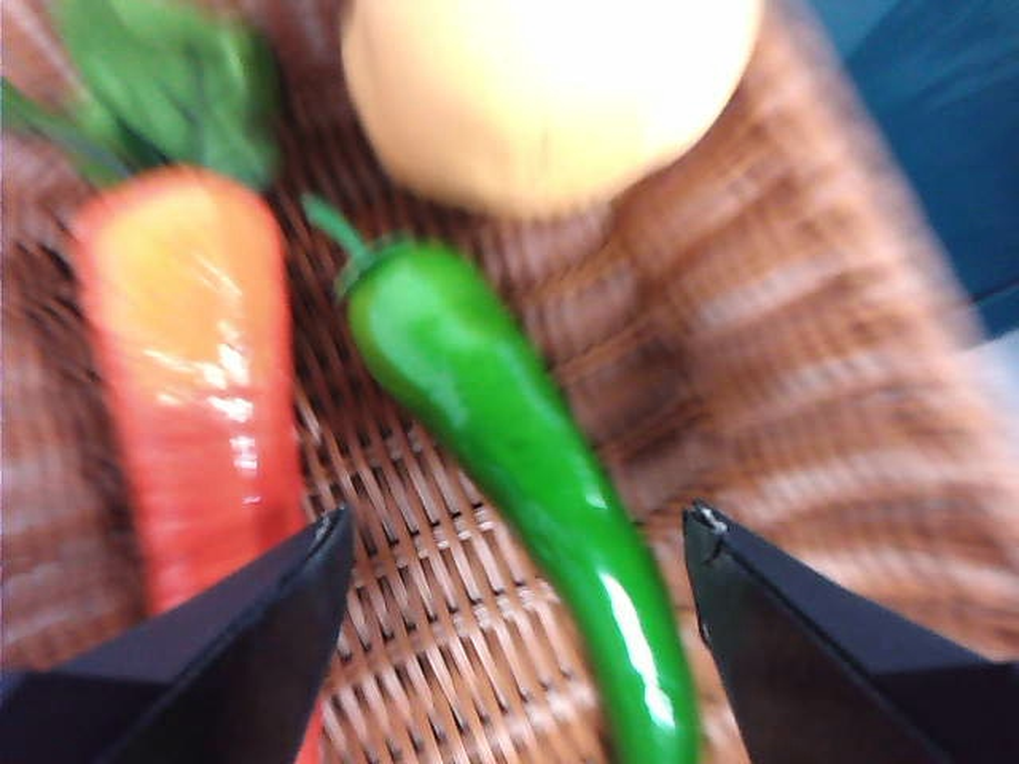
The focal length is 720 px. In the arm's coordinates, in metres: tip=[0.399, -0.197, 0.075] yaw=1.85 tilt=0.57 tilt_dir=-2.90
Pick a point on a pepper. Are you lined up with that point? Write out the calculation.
Pepper: at (505, 454)
Spot straight below the gripper: (518, 530)
Gap right in the image ≈ -0.003 m
Gap up in the image ≈ 0.015 m
Image right, in the arm's axes = (cos(yaw), sin(yaw)) = (cos(1.85), sin(1.85)) = (-0.276, 0.961)
Image up, in the arm's axes = (-sin(yaw), cos(yaw)) = (-0.961, -0.276)
Move = gap right × image right + gap up × image up = -0.003 × (-0.276, 0.961) + 0.015 × (-0.961, -0.276) = (-0.014, -0.007) m
Goal = tip + move = (0.399, -0.197) + (-0.014, -0.007) = (0.385, -0.204) m
Distance to move = √((-0.014)² + (-0.007)²) = 0.016 m
Lined up (within 0.02 m)? 0.016 < 0.02, so yes
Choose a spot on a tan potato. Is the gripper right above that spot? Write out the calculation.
Tan potato: at (548, 86)
Spot straight below the gripper: (518, 530)
Gap right in the image ≈ 0.005 m
Gap up in the image ≈ 0.084 m
Image right, in the arm's axes = (cos(yaw), sin(yaw)) = (cos(1.85), sin(1.85)) = (-0.276, 0.961)
Image up, in the arm's axes = (-sin(yaw), cos(yaw)) = (-0.961, -0.276)
Move = gap right × image right + gap up × image up = 0.005 × (-0.276, 0.961) + 0.084 × (-0.961, -0.276) = (-0.082, -0.018) m
Goal = tip + move = (0.399, -0.197) + (-0.082, -0.018) = (0.317, -0.215) m
Distance to move = √((-0.082)² + (-0.018)²) = 0.084 m
Lined up (within 0.02 m)? 0.084 ≥ 0.02, so no
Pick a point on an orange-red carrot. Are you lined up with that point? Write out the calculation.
Orange-red carrot: at (188, 374)
Spot straight below the gripper: (518, 530)
Gap right in the image ≈ -0.070 m
Gap up in the image ≈ 0.032 m
Image right, in the arm's axes = (cos(yaw), sin(yaw)) = (cos(1.85), sin(1.85)) = (-0.276, 0.961)
Image up, in the arm's axes = (-sin(yaw), cos(yaw)) = (-0.961, -0.276)
Move = gap right × image right + gap up × image up = -0.070 × (-0.276, 0.961) + 0.032 × (-0.961, -0.276) = (-0.011, -0.076) m
Goal = tip + move = (0.399, -0.197) + (-0.011, -0.076) = (0.388, -0.273) m
Distance to move = √((-0.011)² + (-0.076)²) = 0.077 m
Lined up (within 0.02 m)? 0.077 ≥ 0.02, so no
